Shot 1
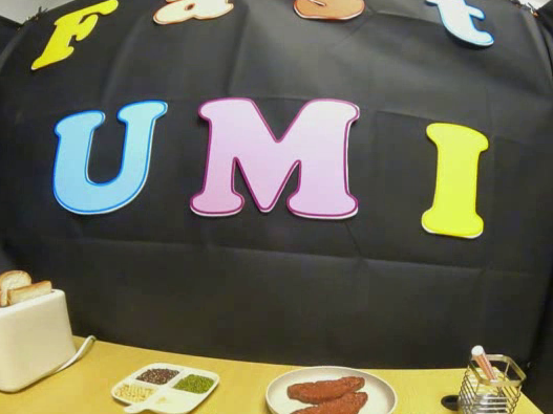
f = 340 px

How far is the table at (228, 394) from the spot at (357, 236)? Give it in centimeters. 42.7cm.
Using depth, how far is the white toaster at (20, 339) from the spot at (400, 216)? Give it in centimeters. 77.6cm.
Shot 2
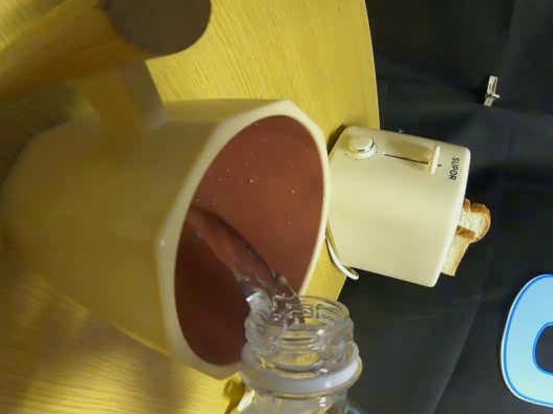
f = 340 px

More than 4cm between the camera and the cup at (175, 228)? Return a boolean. True
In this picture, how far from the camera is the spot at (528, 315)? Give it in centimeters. 48.6cm.
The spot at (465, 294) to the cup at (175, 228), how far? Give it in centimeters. 64.2cm.
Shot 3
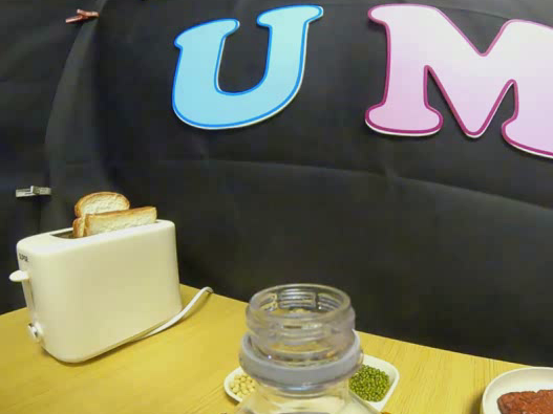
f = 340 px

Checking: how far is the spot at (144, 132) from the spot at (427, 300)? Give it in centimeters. 69.2cm.
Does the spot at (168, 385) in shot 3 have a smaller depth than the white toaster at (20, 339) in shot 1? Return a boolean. True
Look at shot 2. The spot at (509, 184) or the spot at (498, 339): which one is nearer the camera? The spot at (498, 339).
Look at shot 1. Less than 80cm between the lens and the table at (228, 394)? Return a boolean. True
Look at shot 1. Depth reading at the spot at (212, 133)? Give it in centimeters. 74.9cm.
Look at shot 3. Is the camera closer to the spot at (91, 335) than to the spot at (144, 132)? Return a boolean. True
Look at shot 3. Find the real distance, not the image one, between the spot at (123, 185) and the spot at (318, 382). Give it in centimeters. 79.5cm.
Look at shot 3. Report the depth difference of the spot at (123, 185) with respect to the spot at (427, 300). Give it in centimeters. 31.5cm.
